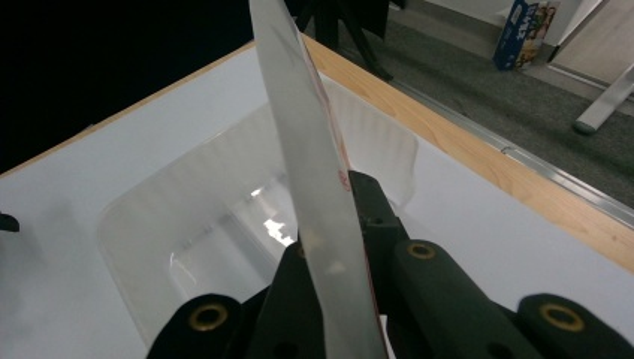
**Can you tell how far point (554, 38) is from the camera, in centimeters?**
127.6 centimeters

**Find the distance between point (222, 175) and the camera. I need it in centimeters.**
30.4 centimeters

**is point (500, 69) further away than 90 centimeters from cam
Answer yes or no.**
yes

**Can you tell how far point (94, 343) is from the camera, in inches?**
10.9 inches

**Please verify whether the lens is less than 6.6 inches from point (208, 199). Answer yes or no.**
no

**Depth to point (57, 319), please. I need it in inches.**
11.5 inches

